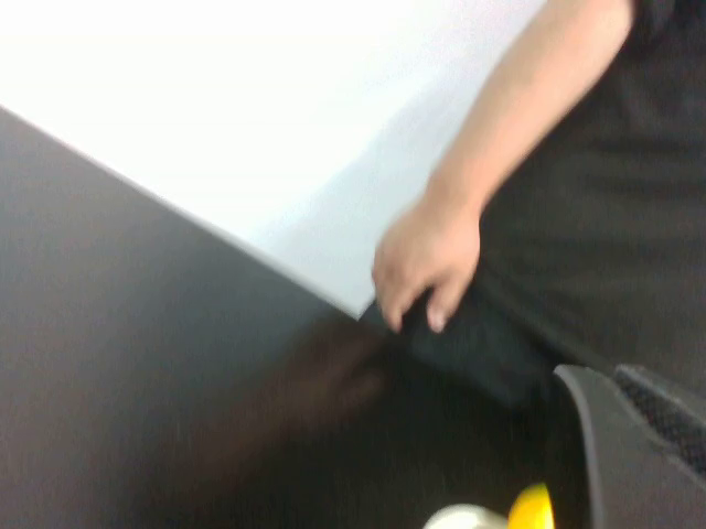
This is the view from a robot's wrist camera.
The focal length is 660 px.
Is point (236,273) more in the foreground than point (313,98)? Write 1 for yes and 0 for no. 1
Distance of point (306,398) from the lens, in millimetres? around 437 millimetres
Okay, how far behind point (312,400) does point (322,270) sit, in millimetres? around 289 millimetres
Point (114,487) or point (78,220): which one is nearer the camera? point (114,487)
Taking depth into account, what's the distance between point (313,98) and point (236,273), in millimetres? around 205 millimetres
